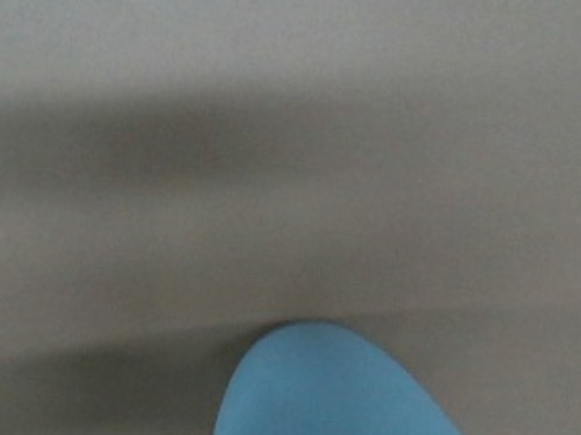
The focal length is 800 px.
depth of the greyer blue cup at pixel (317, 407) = 20.5 cm
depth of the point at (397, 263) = 26.9 cm
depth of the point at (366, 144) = 25.6 cm
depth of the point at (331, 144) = 25.4 cm
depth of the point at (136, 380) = 26.8 cm
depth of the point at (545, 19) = 25.3 cm
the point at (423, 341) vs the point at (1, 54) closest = the point at (1, 54)
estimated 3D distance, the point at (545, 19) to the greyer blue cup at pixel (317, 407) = 14.0 cm
